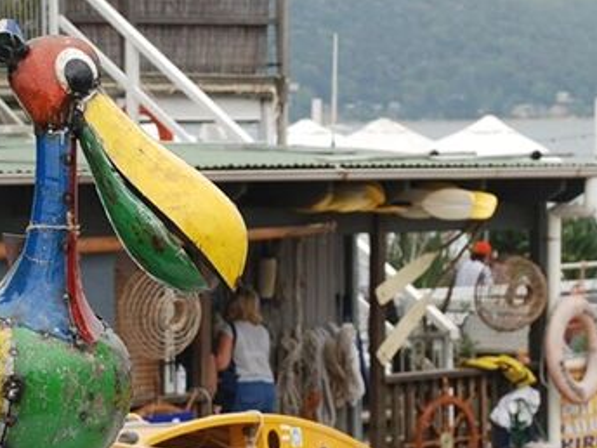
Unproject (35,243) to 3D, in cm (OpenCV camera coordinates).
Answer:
(-73, 6, 578)

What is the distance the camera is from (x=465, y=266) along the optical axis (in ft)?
77.1

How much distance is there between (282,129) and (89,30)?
3232 millimetres

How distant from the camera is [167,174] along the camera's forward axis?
5.60 metres

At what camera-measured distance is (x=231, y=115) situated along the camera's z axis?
23939 mm

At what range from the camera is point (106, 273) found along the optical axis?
51.4 feet

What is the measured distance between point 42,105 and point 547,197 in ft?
46.1

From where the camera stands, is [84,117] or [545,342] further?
[545,342]

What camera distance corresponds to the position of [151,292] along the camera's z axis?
1567cm

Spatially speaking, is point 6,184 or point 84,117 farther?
point 6,184

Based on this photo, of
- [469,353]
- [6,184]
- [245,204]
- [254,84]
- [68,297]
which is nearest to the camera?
[68,297]

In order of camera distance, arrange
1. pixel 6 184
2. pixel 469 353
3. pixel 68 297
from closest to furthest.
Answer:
pixel 68 297
pixel 6 184
pixel 469 353

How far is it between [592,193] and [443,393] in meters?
9.50

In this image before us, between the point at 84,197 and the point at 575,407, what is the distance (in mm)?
5654

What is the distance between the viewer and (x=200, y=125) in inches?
936

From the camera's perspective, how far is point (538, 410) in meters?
18.8

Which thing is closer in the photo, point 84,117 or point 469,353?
point 84,117

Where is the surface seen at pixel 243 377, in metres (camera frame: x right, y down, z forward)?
(-0.45, 1.26, 17.06)

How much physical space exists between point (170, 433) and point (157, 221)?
6913mm

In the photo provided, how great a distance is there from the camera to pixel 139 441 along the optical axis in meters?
12.1

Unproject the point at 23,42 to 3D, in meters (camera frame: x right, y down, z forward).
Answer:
(-0.76, -0.50, 5.75)

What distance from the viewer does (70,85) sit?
573 centimetres

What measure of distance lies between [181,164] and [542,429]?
1350cm
